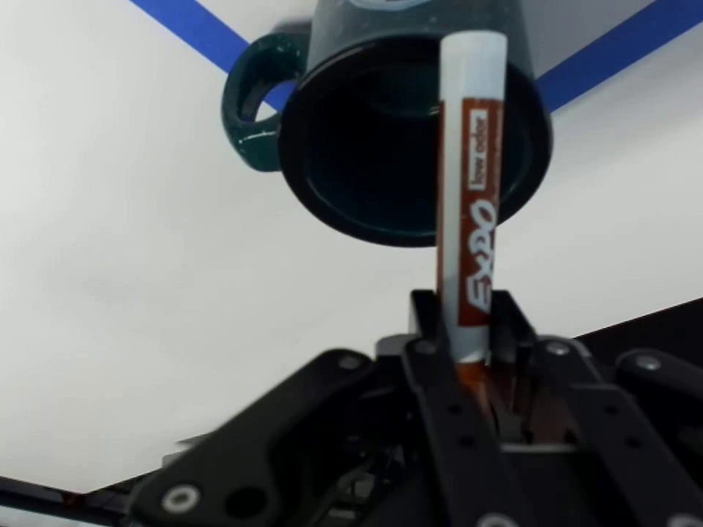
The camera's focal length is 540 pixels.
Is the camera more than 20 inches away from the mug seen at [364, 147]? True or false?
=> false
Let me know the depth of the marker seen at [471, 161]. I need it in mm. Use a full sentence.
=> Seen from the camera, the marker seen at [471, 161] lies at a depth of 142 millimeters.
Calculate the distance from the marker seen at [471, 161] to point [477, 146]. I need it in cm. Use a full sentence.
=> The Euclidean distance from the marker seen at [471, 161] to point [477, 146] measures 0.4 centimeters.
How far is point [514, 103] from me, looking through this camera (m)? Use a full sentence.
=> The estimated depth of point [514, 103] from the camera is 0.181 meters.
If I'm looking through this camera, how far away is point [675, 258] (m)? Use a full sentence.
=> In this image, the depth of point [675, 258] is roughly 0.391 meters.
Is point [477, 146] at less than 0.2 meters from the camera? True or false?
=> true
